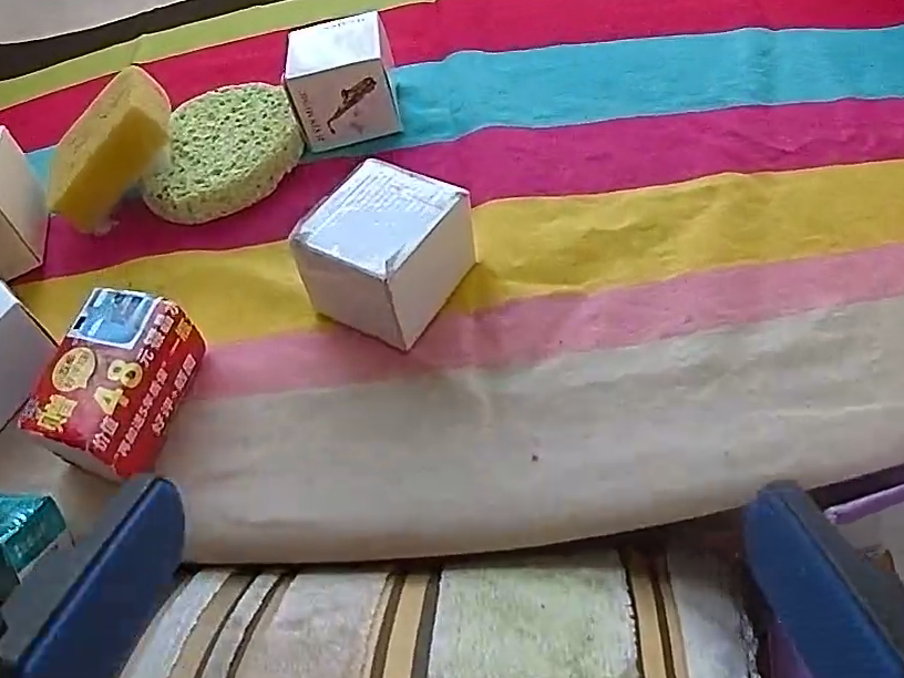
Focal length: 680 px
If crop_x is updated from the yellow sponge @ (105, 145)'s center x to the silver cube @ (384, 252)'s center x, does the crop move toward the right or left?

Right.

Reading this photo right to left, which comes first, the green sponge @ (223, 155) or the silver cube @ (384, 252)?

The silver cube.

